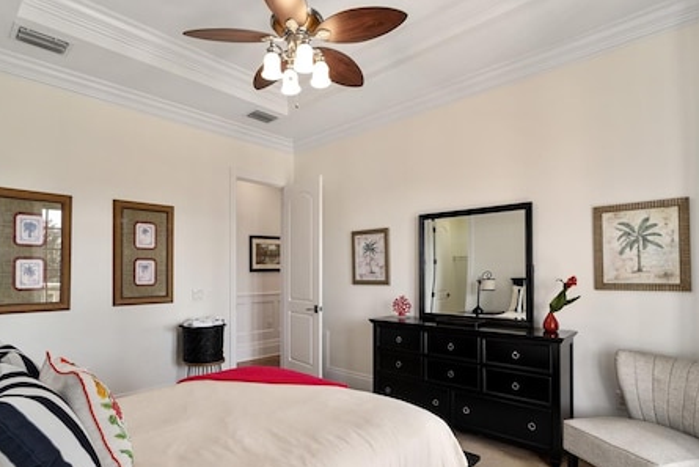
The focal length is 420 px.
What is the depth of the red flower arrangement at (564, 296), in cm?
282.1
